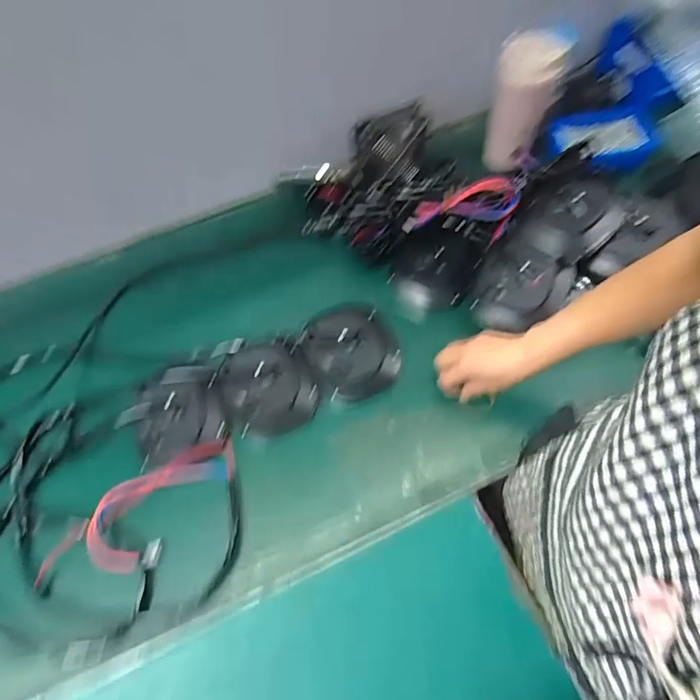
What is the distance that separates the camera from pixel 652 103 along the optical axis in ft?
2.558

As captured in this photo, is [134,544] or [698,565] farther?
[134,544]

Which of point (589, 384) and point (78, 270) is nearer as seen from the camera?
point (589, 384)

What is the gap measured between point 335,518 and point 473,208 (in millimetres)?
430

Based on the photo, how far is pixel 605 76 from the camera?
0.825 meters

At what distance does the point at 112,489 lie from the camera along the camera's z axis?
54.9 centimetres

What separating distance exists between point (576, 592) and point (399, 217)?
474 mm

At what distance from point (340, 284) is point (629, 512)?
0.474 meters

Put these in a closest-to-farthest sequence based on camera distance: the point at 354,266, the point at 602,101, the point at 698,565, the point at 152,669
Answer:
the point at 698,565 → the point at 152,669 → the point at 354,266 → the point at 602,101

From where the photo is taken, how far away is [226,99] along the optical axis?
566mm

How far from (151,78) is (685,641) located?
70.5 cm

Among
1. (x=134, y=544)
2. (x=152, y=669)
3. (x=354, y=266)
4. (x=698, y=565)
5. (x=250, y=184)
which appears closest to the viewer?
(x=698, y=565)

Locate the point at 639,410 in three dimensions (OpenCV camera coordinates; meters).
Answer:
(0.177, 0.037, 0.279)

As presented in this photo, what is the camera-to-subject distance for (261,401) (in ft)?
1.956

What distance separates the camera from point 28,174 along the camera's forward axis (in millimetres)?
740

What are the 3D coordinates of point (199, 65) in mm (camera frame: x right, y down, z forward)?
(-166, -315, 503)

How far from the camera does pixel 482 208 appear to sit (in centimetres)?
59.5

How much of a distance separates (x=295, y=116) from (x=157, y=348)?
0.379 meters

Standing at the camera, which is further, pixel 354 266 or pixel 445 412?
pixel 354 266

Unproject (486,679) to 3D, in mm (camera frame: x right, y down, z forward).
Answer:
(140, 339, 468)

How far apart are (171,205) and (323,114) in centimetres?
33.8

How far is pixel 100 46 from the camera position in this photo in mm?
506

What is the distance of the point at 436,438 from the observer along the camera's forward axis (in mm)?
578
